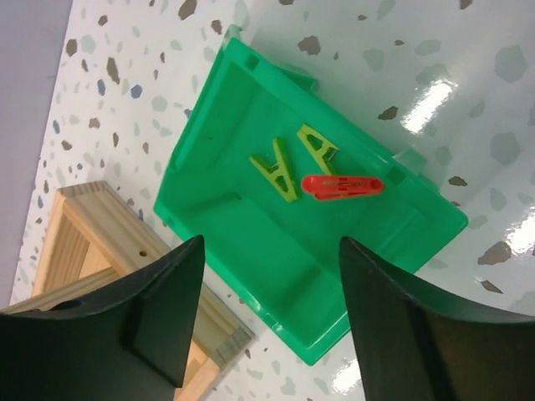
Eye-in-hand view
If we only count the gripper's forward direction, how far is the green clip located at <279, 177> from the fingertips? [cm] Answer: Looks like 9.4 cm.
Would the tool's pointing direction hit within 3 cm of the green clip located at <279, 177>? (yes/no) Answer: No
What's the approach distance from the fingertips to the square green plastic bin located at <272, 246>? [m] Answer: Roughly 0.049 m.
